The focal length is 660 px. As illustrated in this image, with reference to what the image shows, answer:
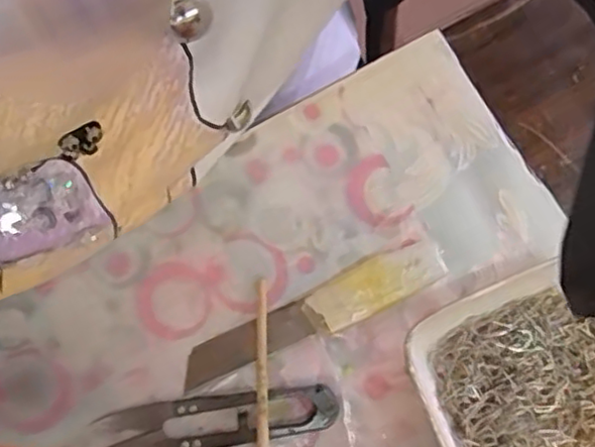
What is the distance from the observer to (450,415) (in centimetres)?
27.3

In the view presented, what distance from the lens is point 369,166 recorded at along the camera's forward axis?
30.9 centimetres

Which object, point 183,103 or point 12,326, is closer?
point 183,103

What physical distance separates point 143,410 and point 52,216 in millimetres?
96

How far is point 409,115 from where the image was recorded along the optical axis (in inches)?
12.43

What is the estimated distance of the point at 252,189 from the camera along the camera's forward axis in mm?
304

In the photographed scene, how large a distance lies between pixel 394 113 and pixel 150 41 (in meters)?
0.151

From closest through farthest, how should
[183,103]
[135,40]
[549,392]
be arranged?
[135,40] → [183,103] → [549,392]

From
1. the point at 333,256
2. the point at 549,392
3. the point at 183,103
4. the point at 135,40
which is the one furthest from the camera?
the point at 333,256

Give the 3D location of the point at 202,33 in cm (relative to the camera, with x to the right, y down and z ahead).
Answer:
(-3.0, -5.9, 20.7)

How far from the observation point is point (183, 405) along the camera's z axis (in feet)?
0.911

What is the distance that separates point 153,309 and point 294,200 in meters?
0.081

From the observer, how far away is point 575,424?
0.911 feet

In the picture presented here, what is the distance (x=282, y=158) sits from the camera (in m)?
0.307

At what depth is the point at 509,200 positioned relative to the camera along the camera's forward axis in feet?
1.003

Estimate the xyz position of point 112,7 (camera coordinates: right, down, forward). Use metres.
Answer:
(-0.051, -0.059, 0.180)

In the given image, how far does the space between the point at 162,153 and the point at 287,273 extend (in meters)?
0.097

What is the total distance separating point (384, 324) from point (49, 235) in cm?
14.4

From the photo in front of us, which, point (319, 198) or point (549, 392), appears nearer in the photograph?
point (549, 392)

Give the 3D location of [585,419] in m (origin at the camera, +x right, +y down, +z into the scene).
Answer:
(0.120, 0.082, 0.278)

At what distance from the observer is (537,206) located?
306 mm

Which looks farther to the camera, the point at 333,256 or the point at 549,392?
the point at 333,256

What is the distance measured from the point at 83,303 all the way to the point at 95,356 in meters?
0.024
